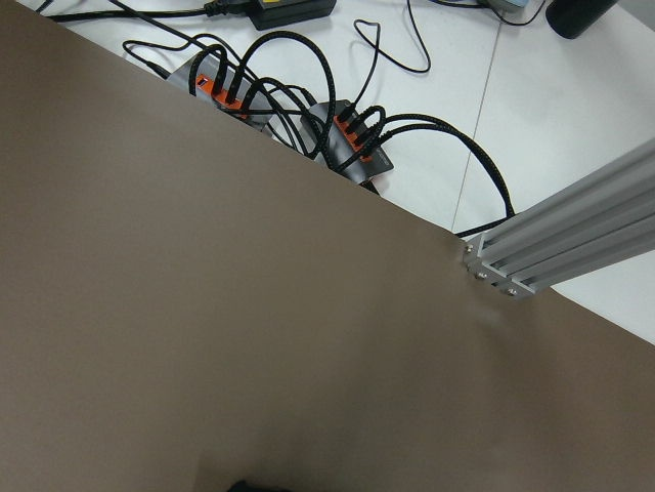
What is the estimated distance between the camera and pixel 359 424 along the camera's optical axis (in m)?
0.342

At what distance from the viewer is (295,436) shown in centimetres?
32.2

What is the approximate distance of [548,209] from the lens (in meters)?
0.353

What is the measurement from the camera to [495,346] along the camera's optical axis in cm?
41.3

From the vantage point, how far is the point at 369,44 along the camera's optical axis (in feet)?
1.950

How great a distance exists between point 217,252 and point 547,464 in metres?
0.317

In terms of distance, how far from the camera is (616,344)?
469mm

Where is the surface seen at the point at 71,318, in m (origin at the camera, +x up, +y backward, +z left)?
(-0.043, -0.297, 0.160)

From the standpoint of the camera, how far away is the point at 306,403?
1.093 feet

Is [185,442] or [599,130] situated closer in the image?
[185,442]

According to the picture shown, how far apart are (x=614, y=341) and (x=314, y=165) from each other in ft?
1.122

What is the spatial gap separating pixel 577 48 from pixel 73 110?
0.776 meters

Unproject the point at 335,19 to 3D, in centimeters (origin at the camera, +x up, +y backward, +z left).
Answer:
(28.2, -58.6, -0.9)

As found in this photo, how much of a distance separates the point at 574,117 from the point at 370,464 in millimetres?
617

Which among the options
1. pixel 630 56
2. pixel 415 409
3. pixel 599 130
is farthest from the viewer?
pixel 630 56

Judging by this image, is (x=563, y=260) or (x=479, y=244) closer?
(x=563, y=260)

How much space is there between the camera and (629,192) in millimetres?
290

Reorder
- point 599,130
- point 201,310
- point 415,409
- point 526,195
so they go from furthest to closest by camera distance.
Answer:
point 599,130 → point 526,195 → point 415,409 → point 201,310

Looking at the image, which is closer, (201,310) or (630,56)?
(201,310)

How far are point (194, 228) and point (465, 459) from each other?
268mm

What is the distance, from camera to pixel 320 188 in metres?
0.403

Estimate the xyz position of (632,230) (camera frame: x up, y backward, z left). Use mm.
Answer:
(12, -308, -198)

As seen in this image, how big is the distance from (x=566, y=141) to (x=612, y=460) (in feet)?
1.451
